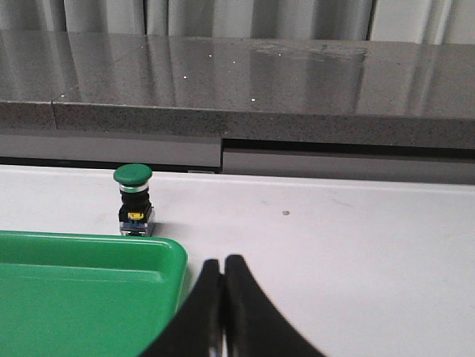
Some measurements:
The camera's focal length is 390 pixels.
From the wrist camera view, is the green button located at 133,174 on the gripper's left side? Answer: yes
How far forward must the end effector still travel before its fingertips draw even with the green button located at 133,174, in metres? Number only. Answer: 0.266
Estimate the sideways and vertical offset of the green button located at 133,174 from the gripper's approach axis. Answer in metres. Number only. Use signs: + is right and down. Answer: -0.091, 0.059
